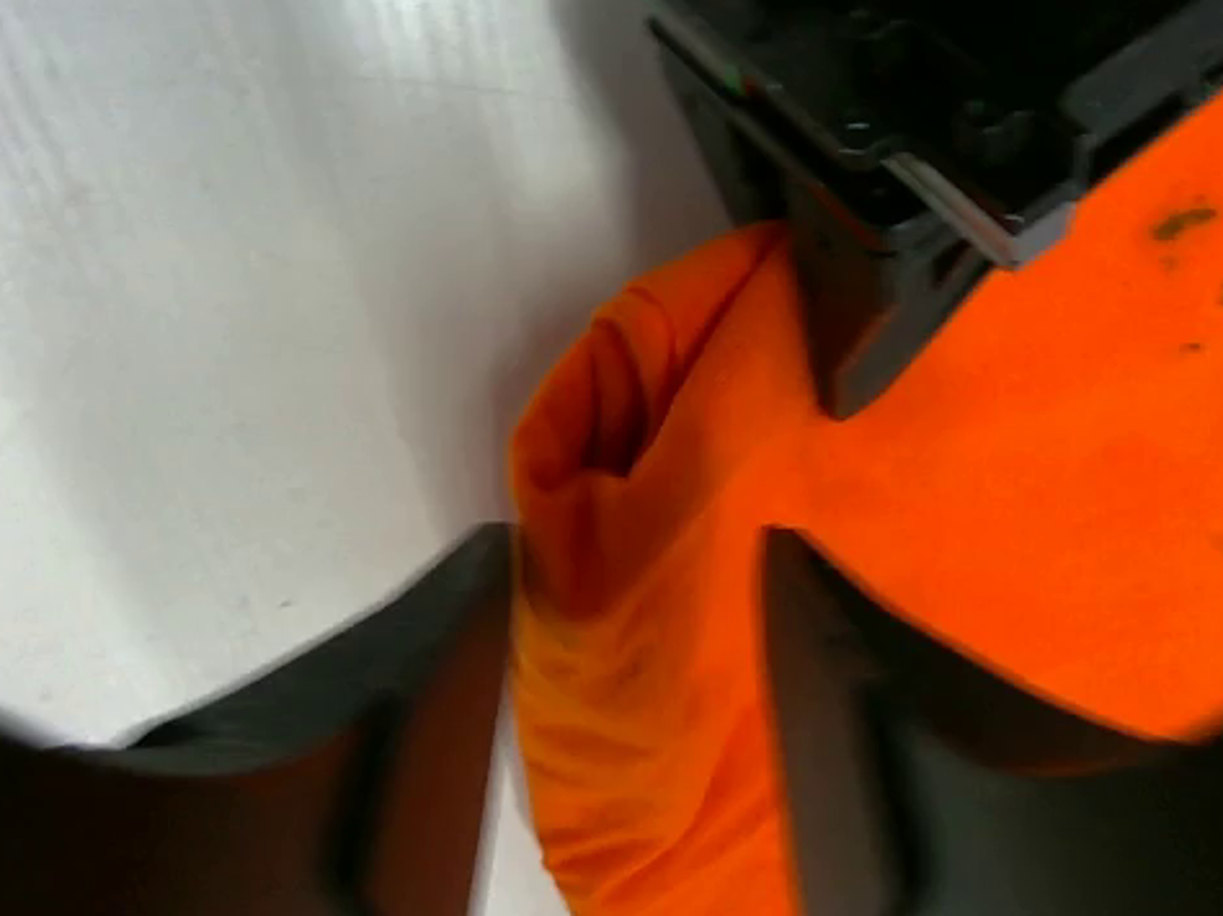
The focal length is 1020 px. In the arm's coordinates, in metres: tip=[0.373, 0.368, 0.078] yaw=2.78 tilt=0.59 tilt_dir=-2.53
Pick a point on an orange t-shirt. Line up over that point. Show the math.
Orange t-shirt: pixel (643, 767)
Where the gripper would land: (599, 496)
Gap right in the image ≈ 0.008 m
Gap up in the image ≈ -0.061 m
Image right, in the arm's axes = (cos(yaw), sin(yaw)) = (cos(2.78), sin(2.78)) = (-0.935, 0.354)
Image up, in the arm's axes = (-sin(yaw), cos(yaw)) = (-0.354, -0.935)
Move = gap right × image right + gap up × image up = 0.008 × (-0.935, 0.354) + (-0.061) × (-0.354, -0.935) = (0.014, 0.060) m
New position = tip + move = (0.373, 0.368) + (0.014, 0.060) = (0.387, 0.428) m
Distance to move = √(0.014² + 0.060²) = 0.062 m
Already lined up (within 0.02 m)? 0.062 ≥ 0.02, so no
